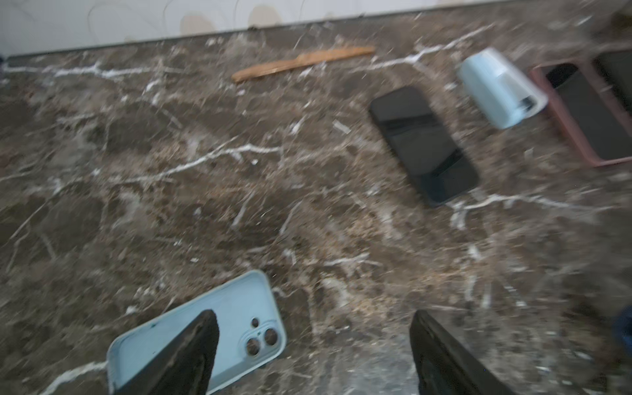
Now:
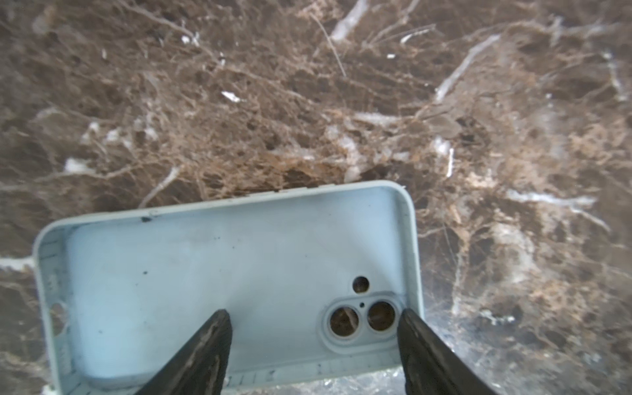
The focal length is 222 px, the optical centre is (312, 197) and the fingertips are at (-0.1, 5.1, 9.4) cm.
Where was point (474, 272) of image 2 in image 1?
[319, 307]
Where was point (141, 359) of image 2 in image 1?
out of view
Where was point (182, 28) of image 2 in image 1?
[174, 240]
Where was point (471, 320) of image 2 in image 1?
[325, 334]
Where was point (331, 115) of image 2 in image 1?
[237, 254]
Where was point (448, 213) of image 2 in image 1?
[298, 281]
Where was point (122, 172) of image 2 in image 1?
[150, 306]
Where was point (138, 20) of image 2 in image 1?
[157, 242]
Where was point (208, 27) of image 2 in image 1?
[184, 236]
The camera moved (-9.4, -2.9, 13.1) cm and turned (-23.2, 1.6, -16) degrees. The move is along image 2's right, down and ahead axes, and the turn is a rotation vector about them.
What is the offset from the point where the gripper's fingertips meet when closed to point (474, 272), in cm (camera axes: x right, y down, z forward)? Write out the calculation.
Match in image 1: (319, 307)
Lens distortion: small
Corrected for the turn = (319, 307) rotated by (23.2, -1.6, 16) degrees = (297, 207)
Disparity in x = 297 - 474 = -177 px
Pixels from centre = 297 - 312 = -15 px
Depth = (focal length * move right - pixels from centre * move ahead) / disparity = (222 * (-9.4) - (-15) * 13.1) / (-177) = (-2086.8 - (-196.5)) / (-177) = -1890.3 / (-177) = 10.7 cm
Right of the camera: about 7.8 cm
Down from the camera: about 3.4 cm
Offset = (right, down, depth) - fingertips = (7.8, 3.4, 10.7) - (-0.1, 5.1, 9.4) = (7.9, -1.7, 1.3) cm
Between the fingers? no
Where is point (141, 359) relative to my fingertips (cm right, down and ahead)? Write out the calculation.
Match in image 1: out of view, so can't triangulate
Estimated depth: about 9.6 cm
Right of the camera: about -7.5 cm
Down from the camera: about 6.6 cm
Offset = (right, down, depth) - fingertips = (-7.5, 6.6, 9.6) - (-0.1, 5.1, 9.4) = (-7.4, 1.5, 0.2) cm
Between the fingers? no
